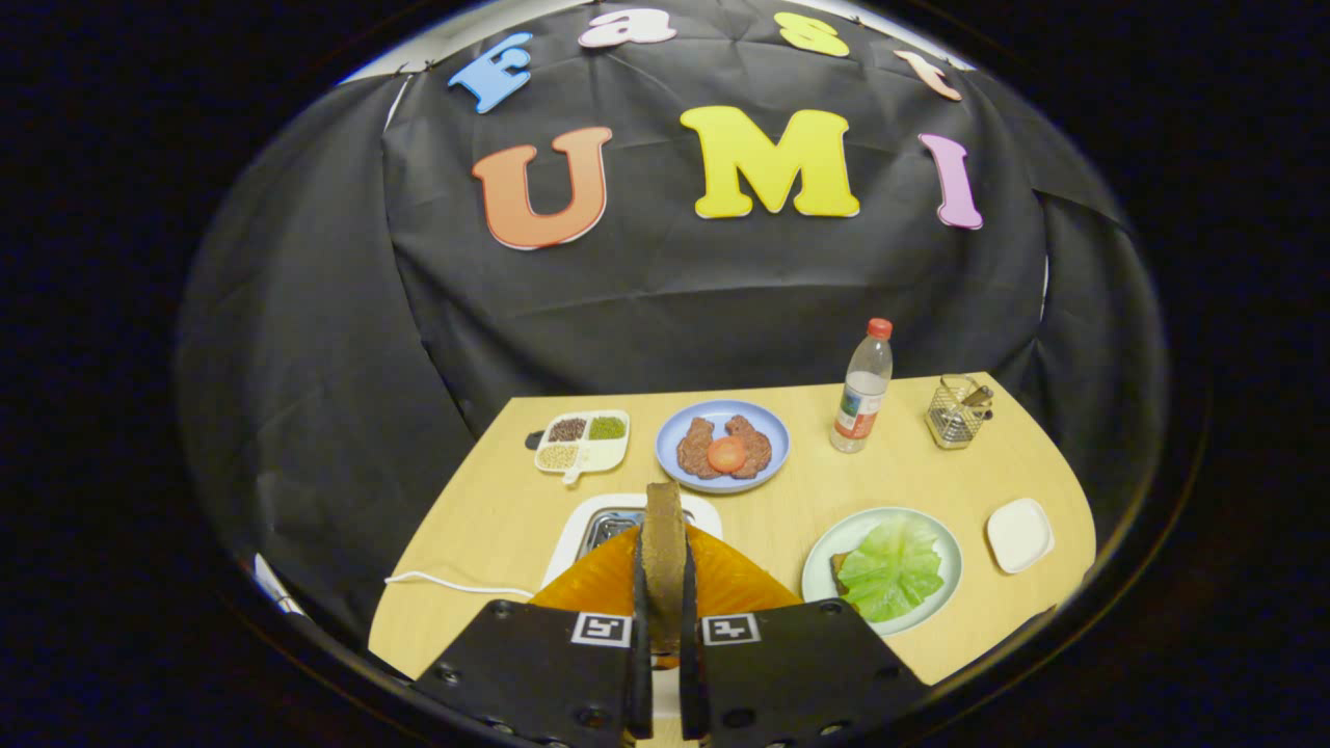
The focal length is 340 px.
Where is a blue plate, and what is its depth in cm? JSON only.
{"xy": [718, 411], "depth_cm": 58.7}
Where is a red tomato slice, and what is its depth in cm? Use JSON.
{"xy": [727, 453], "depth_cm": 47.4}
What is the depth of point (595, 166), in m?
0.54
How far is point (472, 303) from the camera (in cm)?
66.7
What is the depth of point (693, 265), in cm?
66.1
